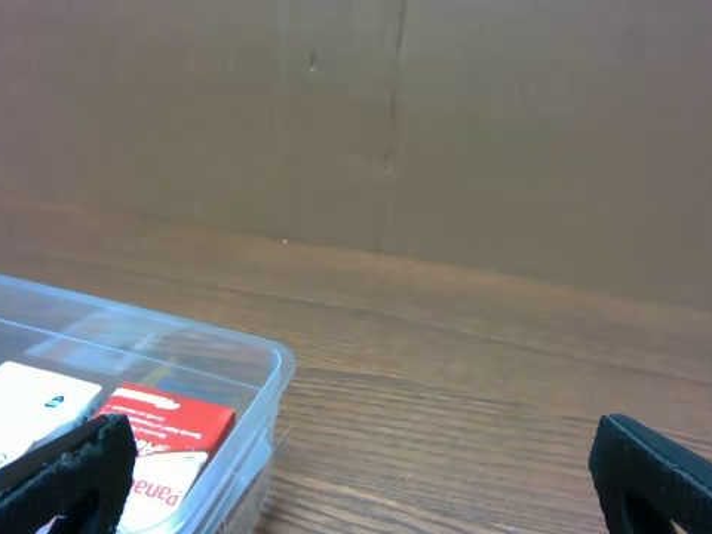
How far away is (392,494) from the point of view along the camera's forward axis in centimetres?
30.8

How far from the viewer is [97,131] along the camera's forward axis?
67.0cm

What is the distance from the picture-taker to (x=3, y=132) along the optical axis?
2.327ft

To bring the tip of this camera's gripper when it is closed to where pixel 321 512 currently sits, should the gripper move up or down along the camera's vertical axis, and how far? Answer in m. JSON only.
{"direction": "down", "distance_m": 0.115}

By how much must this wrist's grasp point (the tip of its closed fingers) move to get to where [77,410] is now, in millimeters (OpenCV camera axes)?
(-171, 53, 199)

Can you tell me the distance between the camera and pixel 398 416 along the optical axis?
1.228ft

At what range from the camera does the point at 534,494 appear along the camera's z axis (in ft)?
1.035

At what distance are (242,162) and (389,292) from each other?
26.8 cm

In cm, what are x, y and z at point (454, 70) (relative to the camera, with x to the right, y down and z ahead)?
(10.9, -21.8, 53.0)

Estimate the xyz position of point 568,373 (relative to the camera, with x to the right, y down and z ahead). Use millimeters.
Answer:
(195, 97, 438)

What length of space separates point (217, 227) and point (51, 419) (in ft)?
1.416

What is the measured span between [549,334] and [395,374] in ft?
0.605

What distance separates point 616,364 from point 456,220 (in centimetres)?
24.4

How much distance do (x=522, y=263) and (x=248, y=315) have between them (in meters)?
0.345

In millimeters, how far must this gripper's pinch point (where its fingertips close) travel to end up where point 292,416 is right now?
286

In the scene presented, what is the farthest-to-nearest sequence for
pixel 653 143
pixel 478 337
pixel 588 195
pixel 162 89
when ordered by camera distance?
pixel 162 89, pixel 588 195, pixel 653 143, pixel 478 337

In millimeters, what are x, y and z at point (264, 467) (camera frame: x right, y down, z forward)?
(-52, 114, 273)

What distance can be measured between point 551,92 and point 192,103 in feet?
1.429

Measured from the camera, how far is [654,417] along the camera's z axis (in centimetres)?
39.2

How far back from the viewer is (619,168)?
0.532 metres

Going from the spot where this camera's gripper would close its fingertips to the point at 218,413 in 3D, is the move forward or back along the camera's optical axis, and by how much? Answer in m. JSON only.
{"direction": "forward", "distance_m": 0.175}

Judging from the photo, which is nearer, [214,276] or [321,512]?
[321,512]

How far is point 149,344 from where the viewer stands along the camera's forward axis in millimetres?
304

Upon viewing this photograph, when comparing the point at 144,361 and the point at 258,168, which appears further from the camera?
the point at 258,168

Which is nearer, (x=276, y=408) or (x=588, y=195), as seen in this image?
(x=276, y=408)

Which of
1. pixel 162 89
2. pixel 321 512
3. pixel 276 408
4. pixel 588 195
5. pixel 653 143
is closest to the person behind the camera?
pixel 276 408

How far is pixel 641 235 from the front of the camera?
55.7 centimetres
